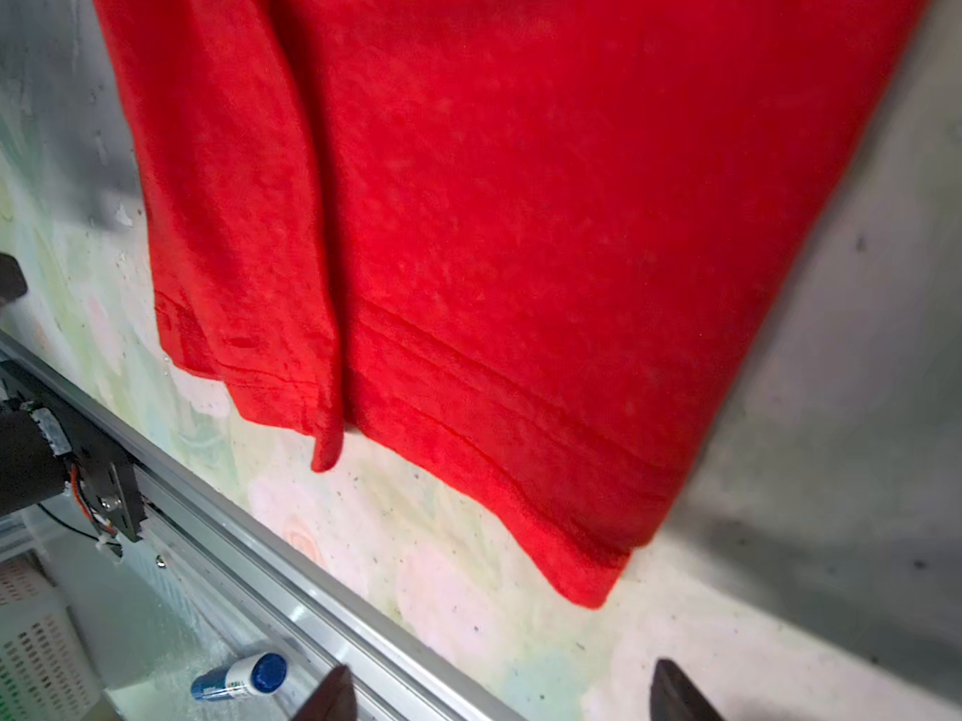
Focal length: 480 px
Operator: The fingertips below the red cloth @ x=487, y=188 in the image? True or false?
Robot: True.
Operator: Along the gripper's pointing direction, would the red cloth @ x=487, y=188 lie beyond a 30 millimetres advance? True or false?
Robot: True.
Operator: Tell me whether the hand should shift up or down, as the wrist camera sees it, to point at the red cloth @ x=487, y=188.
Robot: Up, in the image.
